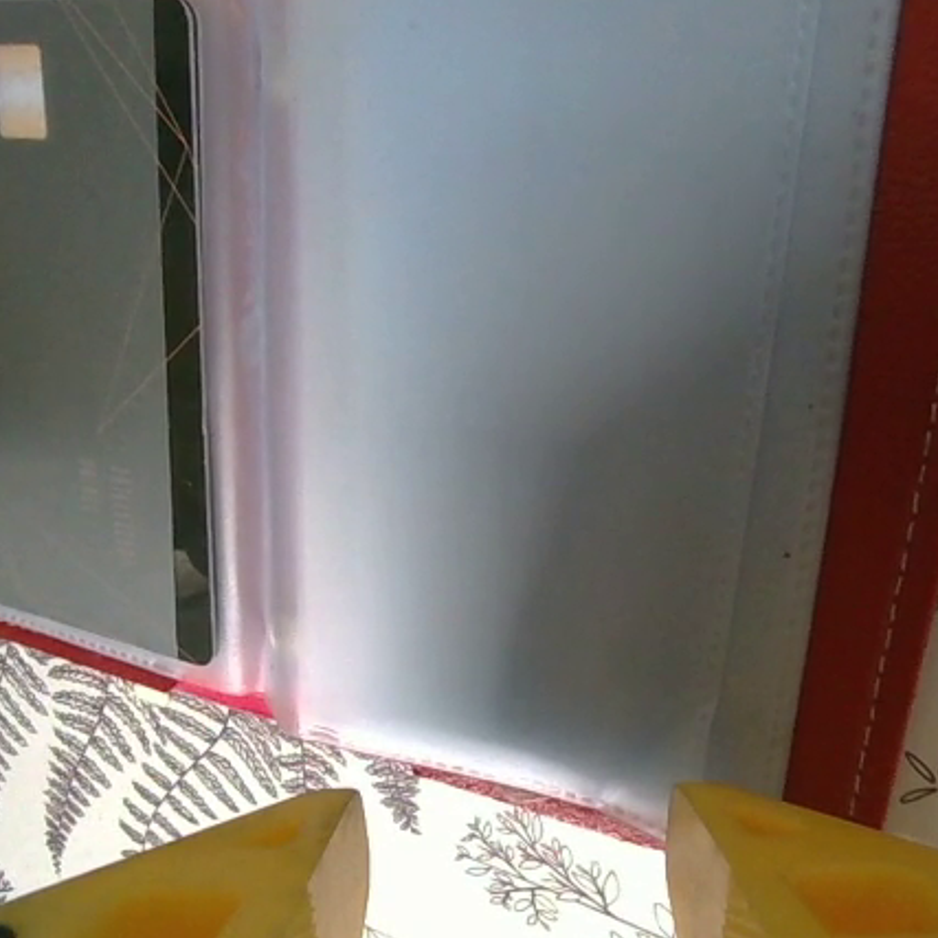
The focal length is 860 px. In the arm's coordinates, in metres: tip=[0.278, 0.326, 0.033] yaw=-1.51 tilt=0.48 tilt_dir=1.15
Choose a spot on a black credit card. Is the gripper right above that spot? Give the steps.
Black credit card: at (40, 115)
Spot straight below the gripper: (565, 762)
Error right in the image ~ -0.067 m
Error up in the image ~ 0.080 m
Image right, in the arm's axes = (cos(yaw), sin(yaw)) = (cos(-1.51), sin(-1.51)) = (0.061, -0.998)
Image up, in the arm's axes = (-sin(yaw), cos(yaw)) = (0.998, 0.061)
Move = error right * image right + error up * image up = -0.067 * (0.061, -0.998) + 0.080 * (0.998, 0.061) = (0.076, 0.072) m
Goal = tip + move = (0.278, 0.326) + (0.076, 0.072) = (0.354, 0.398) m
Distance to move = sqrt(0.076**2 + 0.072**2) = 0.105 m
Lined up (within 0.02 m)? 0.105 >= 0.02, so no
